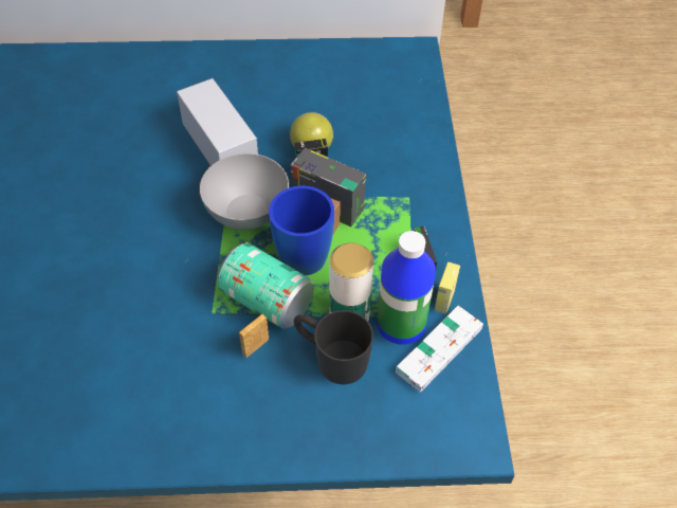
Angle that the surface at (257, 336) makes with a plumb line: 0 deg
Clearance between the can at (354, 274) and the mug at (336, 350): 0.5 cm
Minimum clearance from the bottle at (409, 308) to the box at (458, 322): 0.9 cm
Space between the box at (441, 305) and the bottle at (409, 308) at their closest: 1.8 cm
